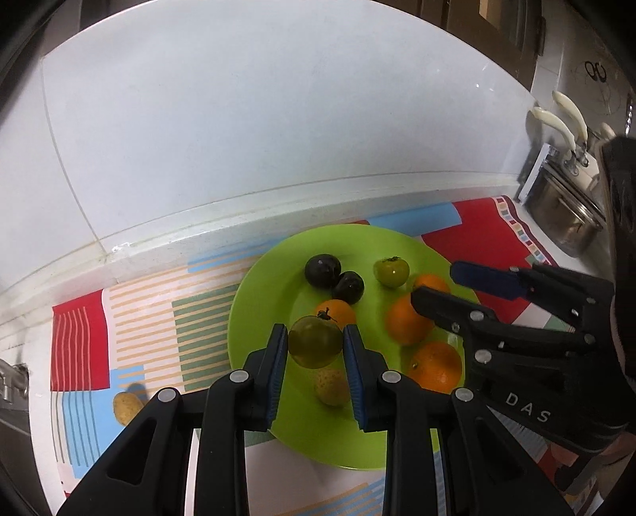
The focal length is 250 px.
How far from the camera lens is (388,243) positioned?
0.780 ft

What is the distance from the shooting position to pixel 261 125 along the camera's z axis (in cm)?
16.2

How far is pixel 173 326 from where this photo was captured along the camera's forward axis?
0.585ft

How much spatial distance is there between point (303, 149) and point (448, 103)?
0.181m

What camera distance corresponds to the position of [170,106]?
11.9 cm

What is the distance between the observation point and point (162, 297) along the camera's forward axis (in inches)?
7.42

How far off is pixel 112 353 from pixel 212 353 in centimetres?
10.3

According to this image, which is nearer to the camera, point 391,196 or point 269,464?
point 269,464

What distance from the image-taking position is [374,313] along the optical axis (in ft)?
0.651

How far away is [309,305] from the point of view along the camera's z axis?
19.8 cm

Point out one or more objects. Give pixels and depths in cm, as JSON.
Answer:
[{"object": "small green tomato", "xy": [392, 271], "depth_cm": 20.3}, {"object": "white backsplash", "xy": [239, 119], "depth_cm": 15.1}, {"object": "small yellowish fruit", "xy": [331, 387], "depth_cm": 13.9}, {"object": "patterned mat", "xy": [131, 318], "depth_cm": 17.3}, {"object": "lime green plate", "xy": [258, 294], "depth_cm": 18.8}]

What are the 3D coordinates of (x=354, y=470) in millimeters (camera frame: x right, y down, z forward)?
(26, 135, 120)

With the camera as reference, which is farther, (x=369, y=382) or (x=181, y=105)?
(x=181, y=105)

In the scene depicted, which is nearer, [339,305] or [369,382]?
[369,382]

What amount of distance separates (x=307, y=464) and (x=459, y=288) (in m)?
0.198

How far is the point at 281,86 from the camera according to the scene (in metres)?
0.142

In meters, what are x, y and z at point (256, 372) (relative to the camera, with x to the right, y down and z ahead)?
(-0.022, 0.038, 0.083)

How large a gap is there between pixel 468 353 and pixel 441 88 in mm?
256
